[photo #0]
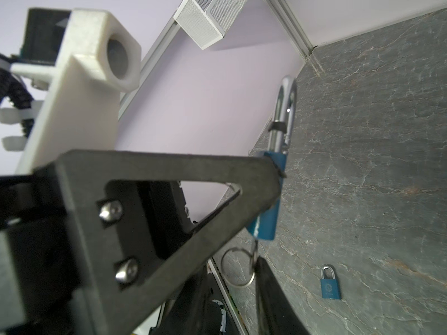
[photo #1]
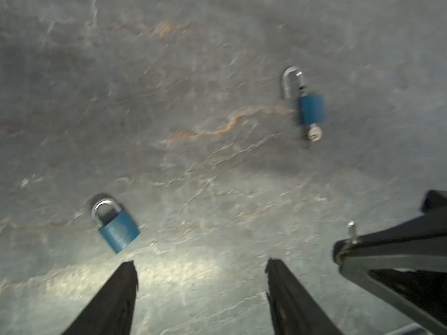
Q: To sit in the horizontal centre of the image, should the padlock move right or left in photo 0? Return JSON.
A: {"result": "left"}
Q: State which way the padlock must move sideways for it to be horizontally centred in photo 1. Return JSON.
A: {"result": "right"}
